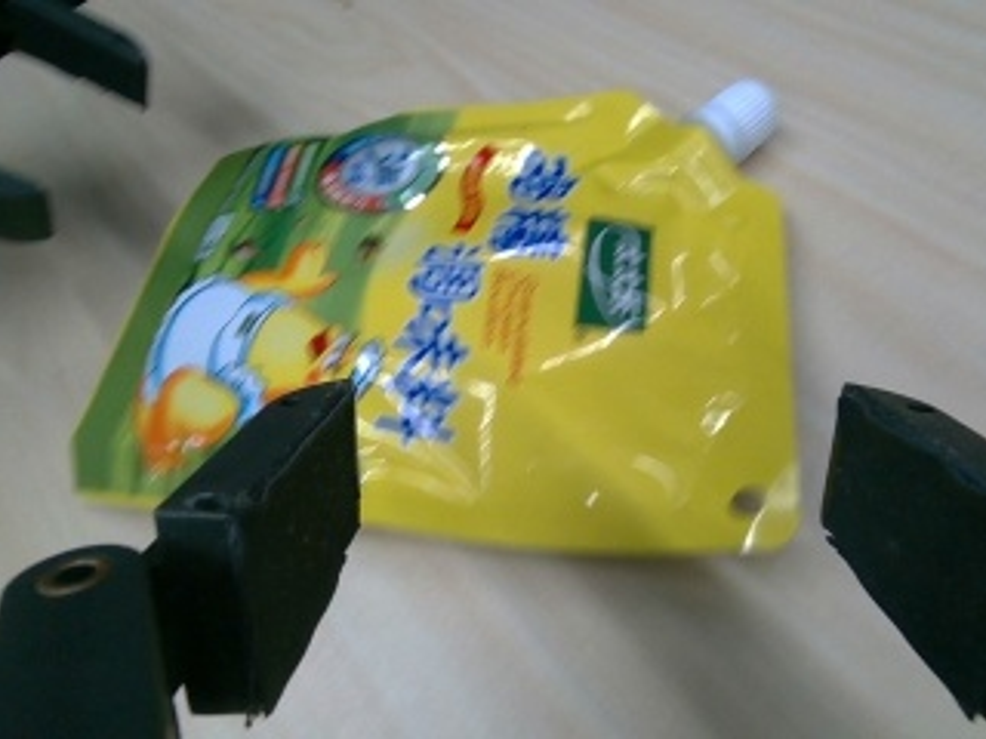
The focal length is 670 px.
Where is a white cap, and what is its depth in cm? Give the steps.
Location: (737, 115)
Edge pixels: (718, 93), (766, 140)
Apparent span = √((766 - 718)² + (140 - 93)²) = 67 px
Actual span ≈ 2.1 cm
Depth = focal length · actual span / apparent span = 670 · 2.1 / 67 = 21.0 cm
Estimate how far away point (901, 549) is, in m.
0.080
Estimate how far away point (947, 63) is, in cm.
21.1
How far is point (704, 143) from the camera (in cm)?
19.9
